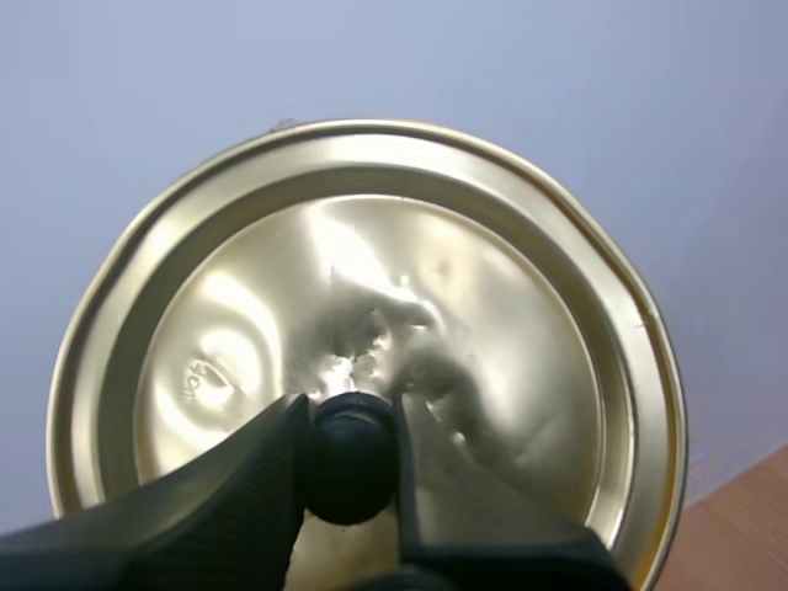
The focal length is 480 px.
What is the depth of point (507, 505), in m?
0.069
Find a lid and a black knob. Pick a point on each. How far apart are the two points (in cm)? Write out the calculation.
Lid: pixel (335, 257), depth ≈ 14.3 cm
Black knob: pixel (349, 464), depth ≈ 11.3 cm
Difference in the image plane ≈ 5.2 cm
Depth difference = 14.3 - 11.3 = 3.0 cm
Distance = √(difference in the image plane² + depth difference²) = √(5.2² + 3.0²) = 6.0 cm
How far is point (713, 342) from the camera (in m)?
0.434
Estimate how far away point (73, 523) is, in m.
0.063
